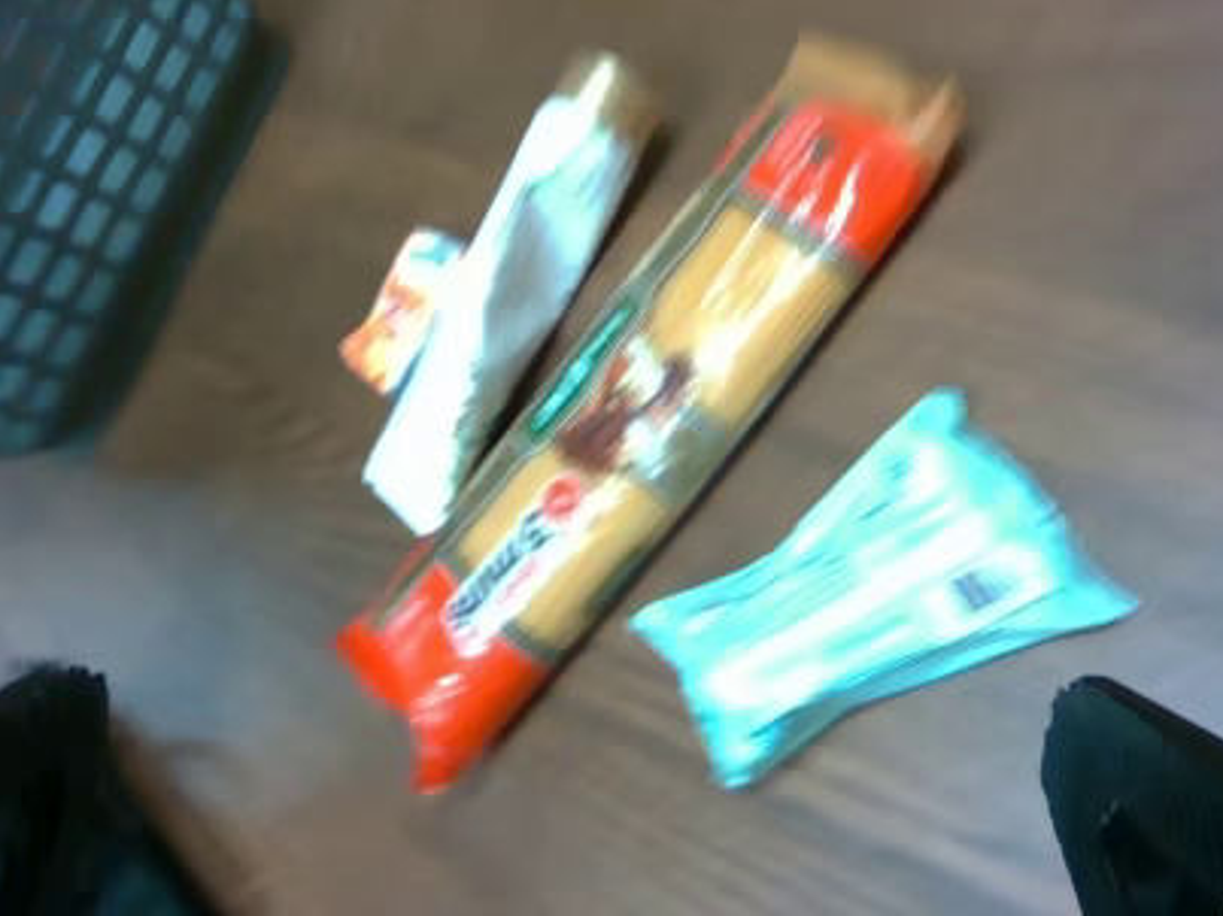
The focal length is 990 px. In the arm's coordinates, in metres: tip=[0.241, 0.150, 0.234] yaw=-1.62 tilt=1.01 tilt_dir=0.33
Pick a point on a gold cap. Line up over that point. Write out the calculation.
Gold cap: at (602, 83)
Where the gripper would land: (1000, 826)
Offset right in the picture ≈ -0.100 m
Offset up in the picture ≈ 0.286 m
Picture right, in the arm's axes = (cos(yaw), sin(yaw)) = (cos(-1.62), sin(-1.62)) = (-0.049, -0.999)
Picture up, in the arm's axes = (-sin(yaw), cos(yaw)) = (0.999, -0.049)
Move = offset right * picture right + offset up * picture up = -0.100 * (-0.049, -0.999) + 0.286 * (0.999, -0.049) = (0.291, 0.086) m
Target = tip + move = (0.241, 0.150) + (0.291, 0.086) = (0.532, 0.236) m
Length of the move = sqrt(0.291^2 + 0.086^2) = 0.303 m
Lined up already (within 0.02 m)? 0.303 >= 0.02, so no
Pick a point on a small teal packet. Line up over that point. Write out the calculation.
Small teal packet: at (927, 571)
Where the gripper would land: (1000, 826)
Offset right in the picture ≈ -0.004 m
Offset up in the picture ≈ 0.068 m
Picture right, in the arm's axes = (cos(yaw), sin(yaw)) = (cos(-1.62), sin(-1.62)) = (-0.049, -0.999)
Picture up, in the arm's axes = (-sin(yaw), cos(yaw)) = (0.999, -0.049)
Move = offset right * picture right + offset up * picture up = -0.004 * (-0.049, -0.999) + 0.068 * (0.999, -0.049) = (0.068, 0.001) m
Target = tip + move = (0.241, 0.150) + (0.068, 0.001) = (0.309, 0.151) m
Length of the move = sqrt(0.068^2 + 0.001^2) = 0.068 m
Lined up already (within 0.02 m)? 0.068 >= 0.02, so no
